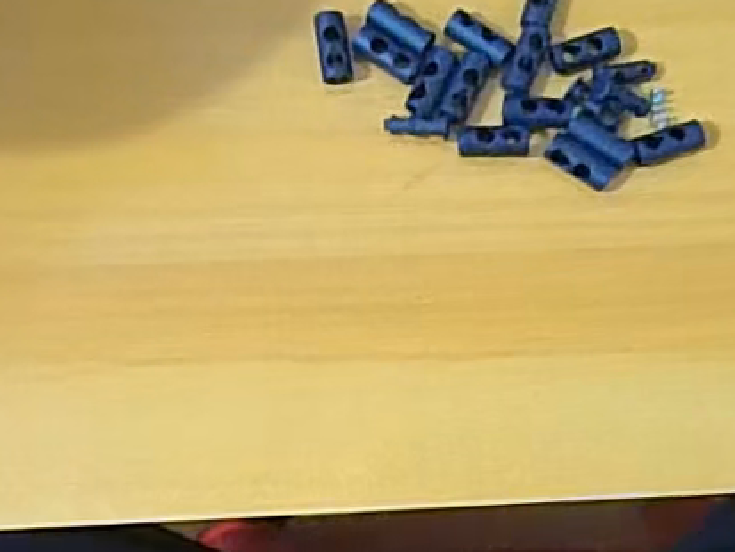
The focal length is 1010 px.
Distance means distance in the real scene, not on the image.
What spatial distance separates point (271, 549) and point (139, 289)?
12.5cm

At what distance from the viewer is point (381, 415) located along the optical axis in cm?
25.0

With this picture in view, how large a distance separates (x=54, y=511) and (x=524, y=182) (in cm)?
14.1

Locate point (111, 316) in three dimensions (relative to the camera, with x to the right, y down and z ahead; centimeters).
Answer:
(-6.4, 1.0, 25.9)

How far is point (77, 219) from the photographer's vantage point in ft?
0.870

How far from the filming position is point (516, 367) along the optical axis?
0.251m

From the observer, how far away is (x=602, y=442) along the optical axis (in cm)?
24.7

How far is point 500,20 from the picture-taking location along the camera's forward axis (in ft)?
0.874

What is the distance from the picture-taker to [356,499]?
24.6 cm

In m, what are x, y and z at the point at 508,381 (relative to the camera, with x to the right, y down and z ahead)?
(0.035, 0.027, 0.250)

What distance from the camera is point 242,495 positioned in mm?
247

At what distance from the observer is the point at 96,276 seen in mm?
261

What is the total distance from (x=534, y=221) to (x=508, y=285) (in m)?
0.018

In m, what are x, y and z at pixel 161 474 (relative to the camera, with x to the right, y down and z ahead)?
(-0.050, 0.048, 0.250)

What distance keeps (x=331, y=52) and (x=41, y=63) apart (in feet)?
0.252

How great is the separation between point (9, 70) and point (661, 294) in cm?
18.0

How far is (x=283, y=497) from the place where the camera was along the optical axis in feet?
0.809

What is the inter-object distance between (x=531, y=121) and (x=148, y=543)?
191 mm
